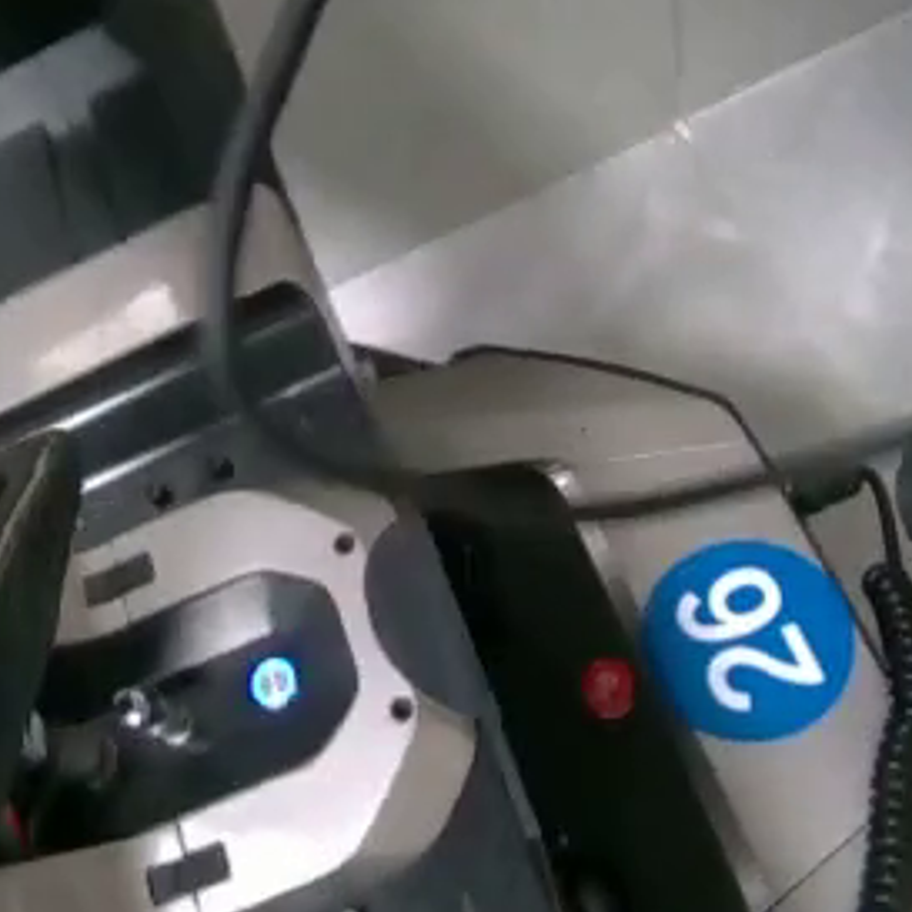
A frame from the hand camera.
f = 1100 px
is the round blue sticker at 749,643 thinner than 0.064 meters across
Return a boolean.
False
